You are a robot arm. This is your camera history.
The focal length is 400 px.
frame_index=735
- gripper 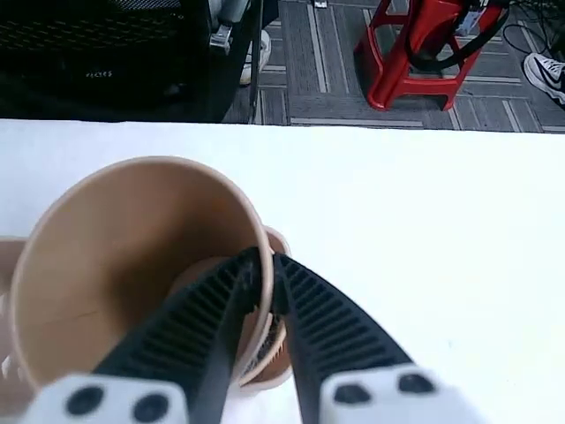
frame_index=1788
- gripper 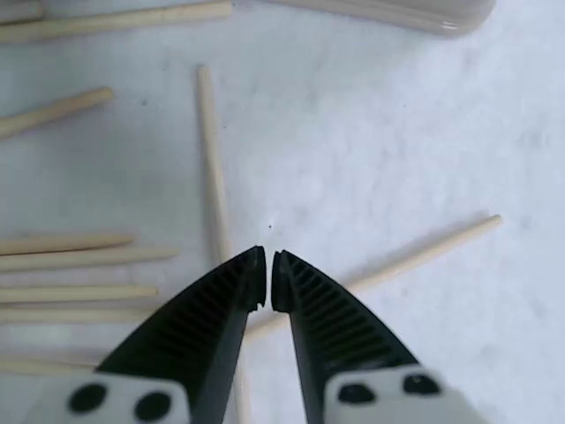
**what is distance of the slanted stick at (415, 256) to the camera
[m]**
0.157

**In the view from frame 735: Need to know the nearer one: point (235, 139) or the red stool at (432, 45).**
point (235, 139)

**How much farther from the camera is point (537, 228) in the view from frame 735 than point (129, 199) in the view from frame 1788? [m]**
0.246

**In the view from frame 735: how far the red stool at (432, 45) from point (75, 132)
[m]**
1.190

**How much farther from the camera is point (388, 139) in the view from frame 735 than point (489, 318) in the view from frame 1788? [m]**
0.266

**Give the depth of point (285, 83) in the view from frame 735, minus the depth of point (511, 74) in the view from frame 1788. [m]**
1.236

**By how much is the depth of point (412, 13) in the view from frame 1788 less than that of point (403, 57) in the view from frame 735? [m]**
1.081

